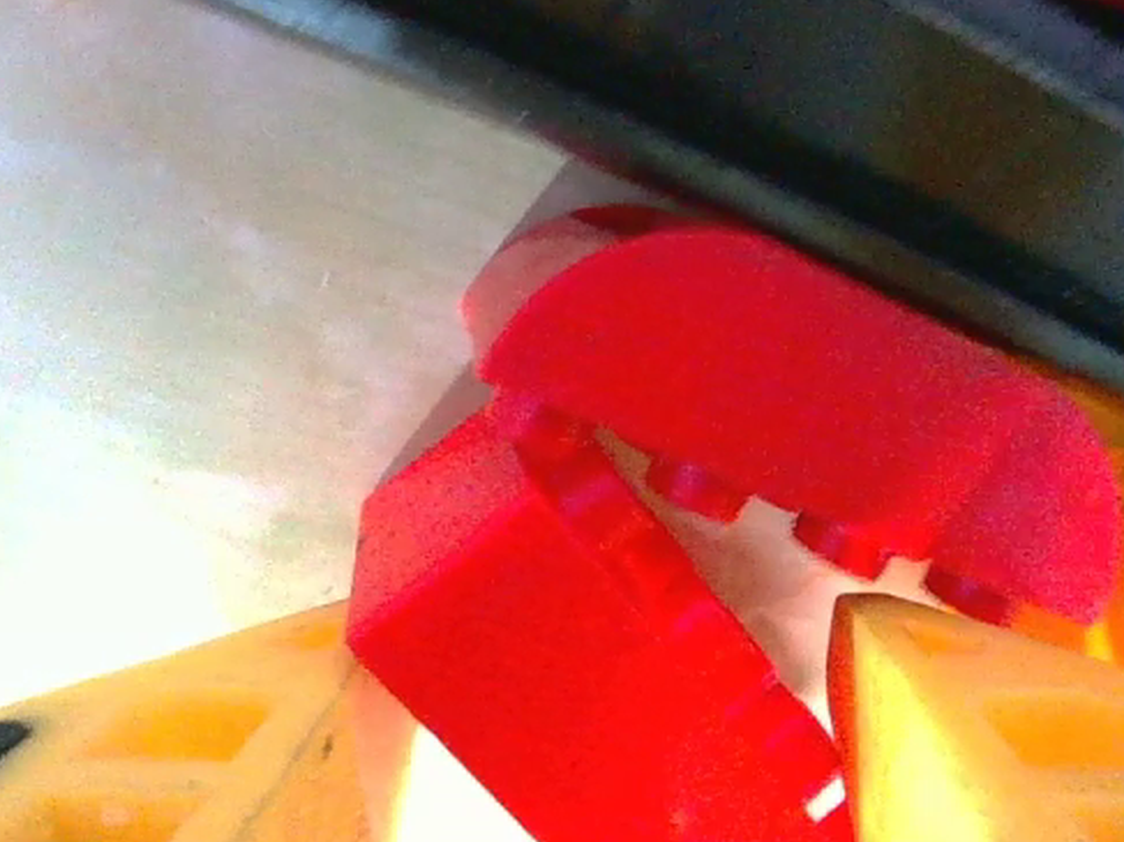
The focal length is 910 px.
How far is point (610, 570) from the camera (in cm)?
7.5
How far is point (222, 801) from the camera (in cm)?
5.6
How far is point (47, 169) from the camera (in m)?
0.09
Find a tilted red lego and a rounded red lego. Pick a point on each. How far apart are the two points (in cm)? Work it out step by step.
Tilted red lego: pixel (571, 672), depth ≈ 7.6 cm
Rounded red lego: pixel (799, 395), depth ≈ 7.4 cm
Difference in the image plane ≈ 3.0 cm
Depth difference = 7.6 − 7.4 = 0.2 cm
Straight-line distance = √(difference in the image plane² + depth difference²) = √(3.0² + 0.2²) = 3.0 cm
